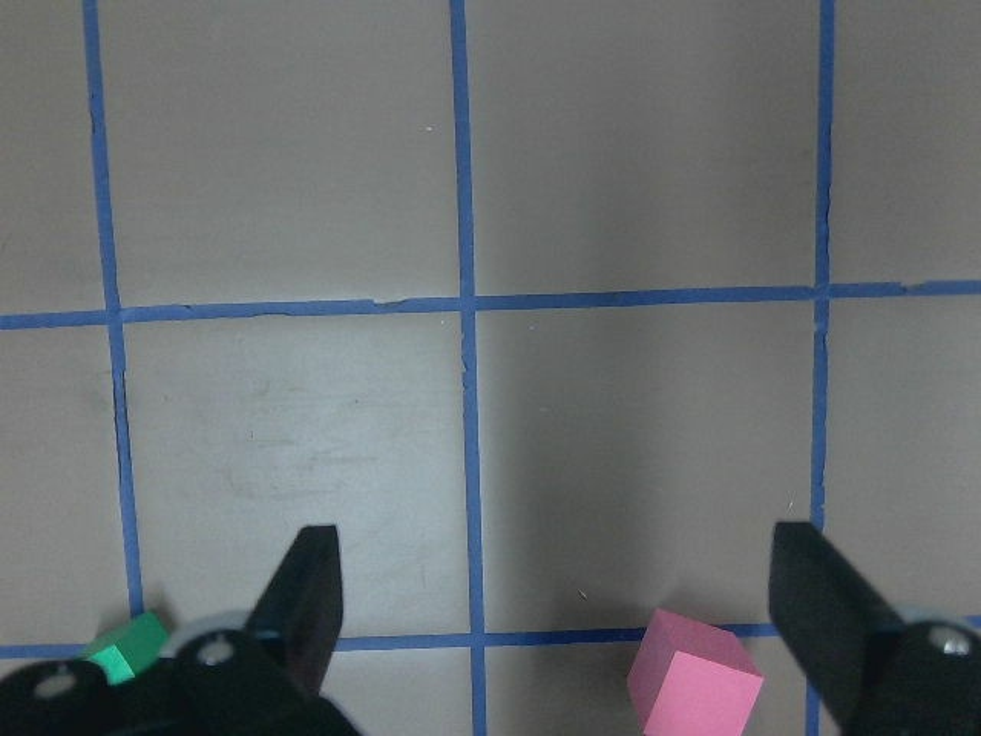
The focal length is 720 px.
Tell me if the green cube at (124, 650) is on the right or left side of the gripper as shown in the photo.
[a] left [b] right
a
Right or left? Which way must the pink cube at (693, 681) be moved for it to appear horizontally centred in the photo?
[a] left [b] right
a
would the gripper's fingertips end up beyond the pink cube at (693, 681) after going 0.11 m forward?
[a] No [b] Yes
a
